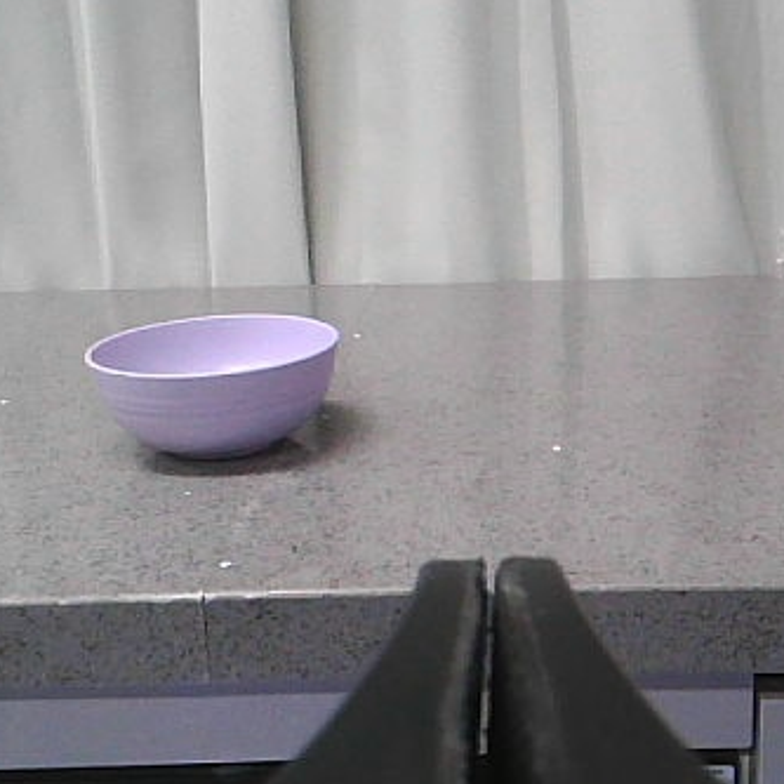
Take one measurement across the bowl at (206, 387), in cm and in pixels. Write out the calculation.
Physical span: about 11.3 cm
Edges: (102, 394), (327, 380)
Apparent span = sqrt((327 - 102)^2 + (394 - 380)^2) = 225 px
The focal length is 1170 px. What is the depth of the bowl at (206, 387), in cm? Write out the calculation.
Distance = focal length * physical span / apparent span = 1170 * 11.3 / 225 = 58.8 cm
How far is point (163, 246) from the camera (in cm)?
109.6
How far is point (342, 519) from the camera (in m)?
0.546
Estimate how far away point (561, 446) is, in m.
0.636
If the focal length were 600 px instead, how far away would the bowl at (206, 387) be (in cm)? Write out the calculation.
Distance = focal length * physical span / apparent span = 600 * 11.3 / 225 = 30.1 cm
